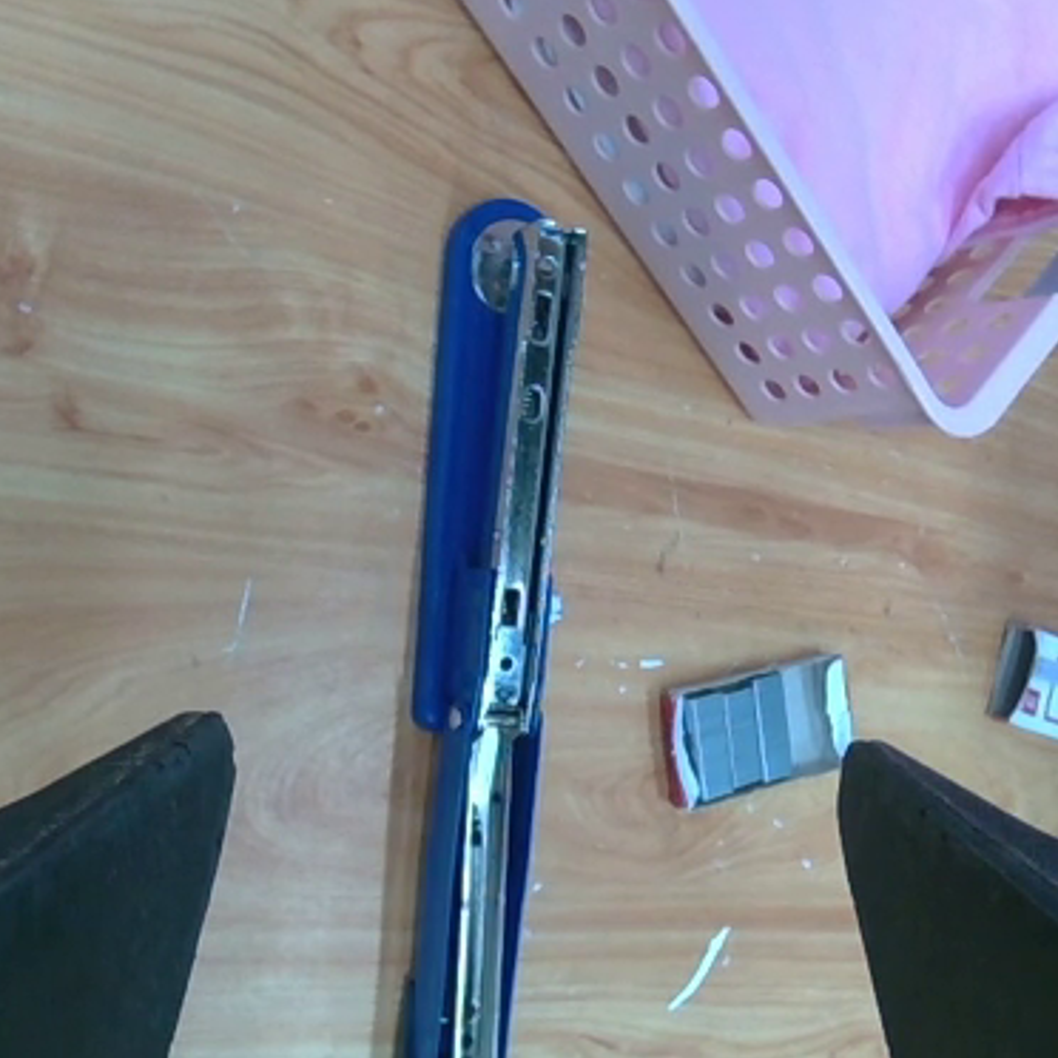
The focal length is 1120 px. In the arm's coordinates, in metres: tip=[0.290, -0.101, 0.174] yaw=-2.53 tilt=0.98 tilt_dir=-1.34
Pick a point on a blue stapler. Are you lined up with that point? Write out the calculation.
Blue stapler: pixel (513, 268)
Spot straight below the gripper: (238, 686)
Offset right in the image ≈ 0.066 m
Offset up in the image ≈ 0.116 m
Image right, in the arm's axes = (cos(yaw), sin(yaw)) = (cos(-2.53), sin(-2.53)) = (-0.819, -0.574)
Image up, in the arm's axes = (-sin(yaw), cos(yaw)) = (0.574, -0.819)
Move = offset right * image right + offset up * image up = 0.066 * (-0.819, -0.574) + 0.116 * (0.574, -0.819) = (0.013, -0.133) m
New position = tip + move = (0.290, -0.101) + (0.013, -0.133) = (0.303, -0.234) m
Distance to move = sqrt(0.013^2 + (-0.133)^2) = 0.134 m
Lined up (within 0.02 m)? 0.134 >= 0.02, so no
